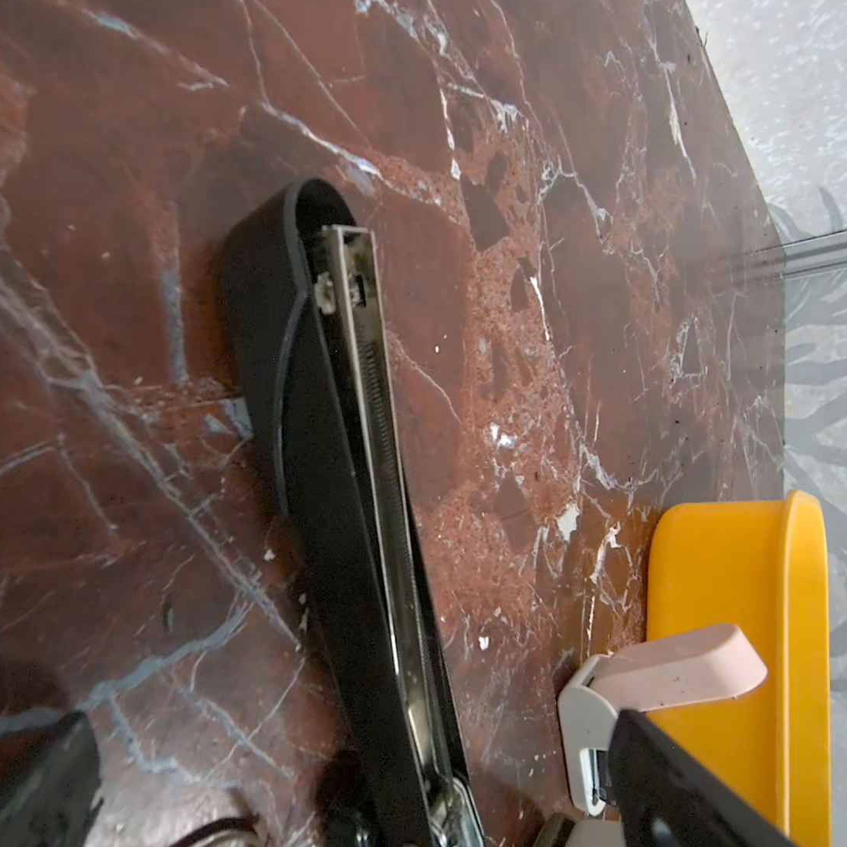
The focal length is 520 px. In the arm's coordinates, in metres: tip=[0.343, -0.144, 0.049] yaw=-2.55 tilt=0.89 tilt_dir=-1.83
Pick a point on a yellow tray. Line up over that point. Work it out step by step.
Yellow tray: at (737, 567)
Spot straight below the gripper: (235, 686)
Offset right in the image ≈ 0.257 m
Offset up in the image ≈ 0.003 m
Image right, in the arm's axes = (cos(yaw), sin(yaw)) = (cos(-2.55), sin(-2.55)) = (-0.830, -0.558)
Image up, in the arm's axes = (-sin(yaw), cos(yaw)) = (0.558, -0.830)
Move = offset right × image right + offset up × image up = 0.257 × (-0.830, -0.558) + 0.003 × (0.558, -0.830) = (-0.212, -0.146) m
Target = tip + move = (0.343, -0.144) + (-0.212, -0.146) = (0.131, -0.290) m
Length of the move = √((-0.212)² + (-0.146)²) = 0.257 m
Lined up before the move (within 0.02 m)? 0.257 ≥ 0.02, so no
